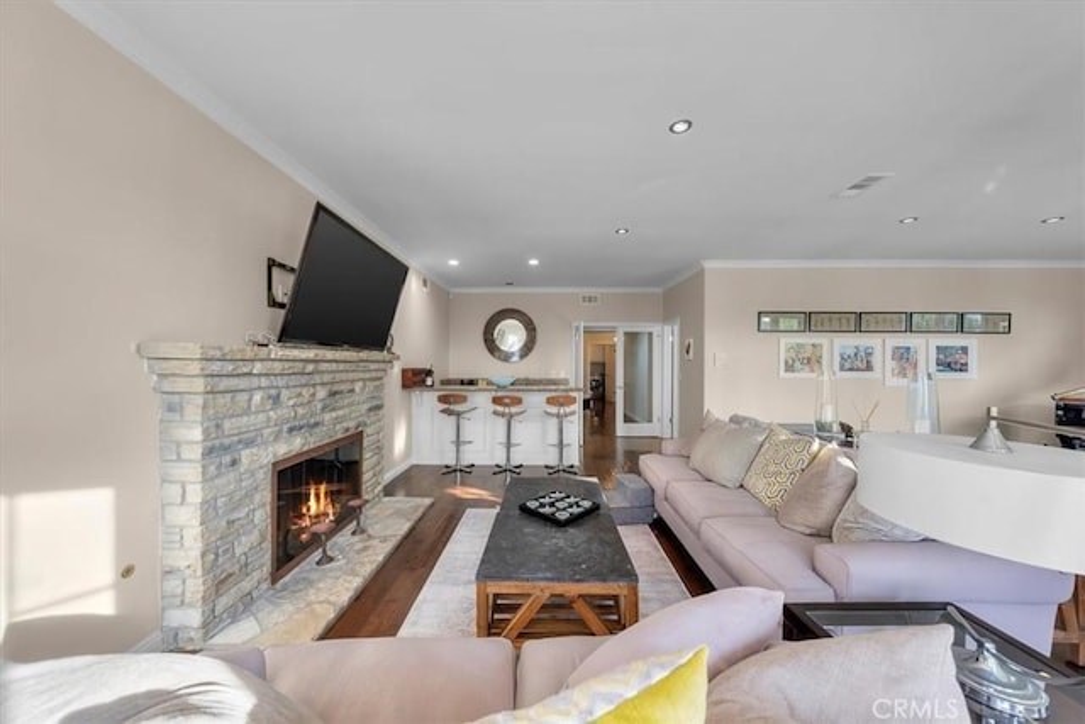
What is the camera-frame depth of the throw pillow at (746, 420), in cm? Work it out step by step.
Edges: (728, 418), (769, 424)
Real size parallel to the image plane: about 32.9 cm
Size in the image = sqrt((769 - 728)^2 + (424 - 418)^2) = 41 px
Focal length: about 430 px
Distance = focal length * real size / size in the image = 430 * 32.9 / 41 = 345.0 cm
